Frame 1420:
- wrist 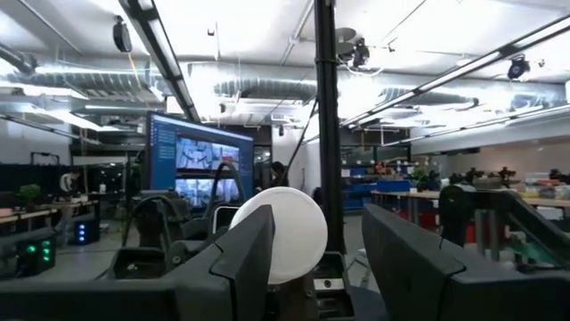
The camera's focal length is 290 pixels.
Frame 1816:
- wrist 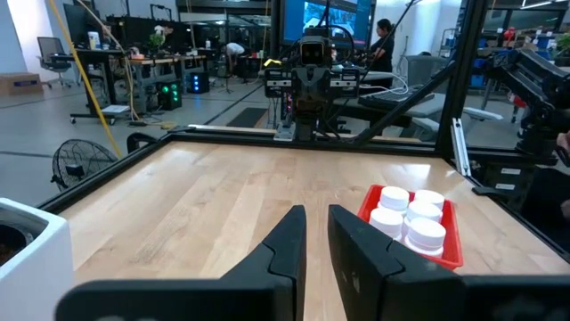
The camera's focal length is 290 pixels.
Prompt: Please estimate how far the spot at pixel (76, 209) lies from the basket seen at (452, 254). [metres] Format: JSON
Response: {"result_m": 0.50}

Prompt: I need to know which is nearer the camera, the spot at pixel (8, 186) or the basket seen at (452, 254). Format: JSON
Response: {"result": "basket seen at (452, 254)"}

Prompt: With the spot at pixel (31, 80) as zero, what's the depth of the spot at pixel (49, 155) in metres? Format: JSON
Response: {"result_m": -1.63}

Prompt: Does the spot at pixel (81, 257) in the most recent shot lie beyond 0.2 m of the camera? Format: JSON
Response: {"result": true}

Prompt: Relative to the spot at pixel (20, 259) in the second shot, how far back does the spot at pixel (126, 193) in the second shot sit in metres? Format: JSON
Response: {"result_m": 0.34}

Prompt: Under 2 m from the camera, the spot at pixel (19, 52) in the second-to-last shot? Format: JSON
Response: {"result": false}

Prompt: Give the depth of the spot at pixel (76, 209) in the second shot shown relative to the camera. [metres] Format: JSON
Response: {"result_m": 0.43}

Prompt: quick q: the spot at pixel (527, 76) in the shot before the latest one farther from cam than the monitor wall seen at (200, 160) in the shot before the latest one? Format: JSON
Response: {"result": true}

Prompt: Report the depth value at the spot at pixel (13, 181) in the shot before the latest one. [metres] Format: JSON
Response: {"result_m": 3.84}

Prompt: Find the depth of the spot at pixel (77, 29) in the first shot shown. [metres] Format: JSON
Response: {"result_m": 3.09}

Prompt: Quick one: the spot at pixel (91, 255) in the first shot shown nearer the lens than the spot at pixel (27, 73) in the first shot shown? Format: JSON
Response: {"result": false}

